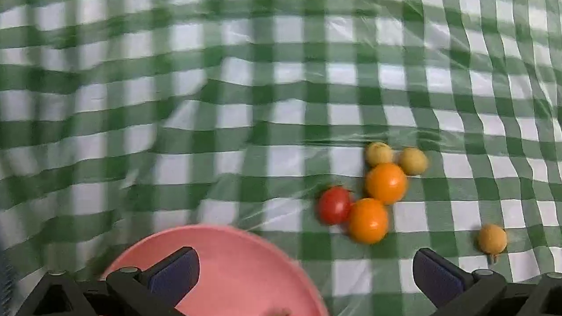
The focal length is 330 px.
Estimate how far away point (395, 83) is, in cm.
36.9
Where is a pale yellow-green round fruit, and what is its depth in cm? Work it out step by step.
Pixel: (413, 161)
Edges: (402, 150), (423, 172)
Apparent span = √((423 − 402)² + (172 − 150)²) = 30 px
True span ≈ 3.0 cm
Depth = focal length × true span / apparent span = 330 × 3.0 / 30 = 33.0 cm
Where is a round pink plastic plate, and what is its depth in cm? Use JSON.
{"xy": [249, 281], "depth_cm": 25.0}
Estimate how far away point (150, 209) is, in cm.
28.1
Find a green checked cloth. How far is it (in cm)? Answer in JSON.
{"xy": [180, 49], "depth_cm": 34.6}
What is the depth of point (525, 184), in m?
0.315
